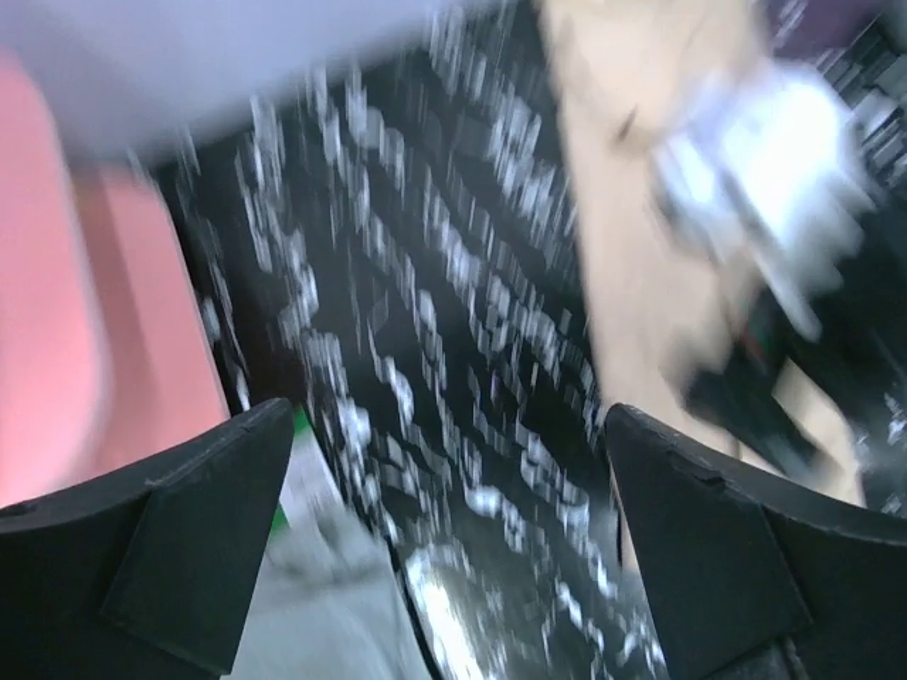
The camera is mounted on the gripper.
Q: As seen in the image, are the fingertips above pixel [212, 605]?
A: Yes
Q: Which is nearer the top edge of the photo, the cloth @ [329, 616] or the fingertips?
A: The fingertips
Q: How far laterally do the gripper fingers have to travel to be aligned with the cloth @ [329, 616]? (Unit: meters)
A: Left: 0.093 meters
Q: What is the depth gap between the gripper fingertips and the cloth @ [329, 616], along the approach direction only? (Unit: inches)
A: Roughly 1.1 inches
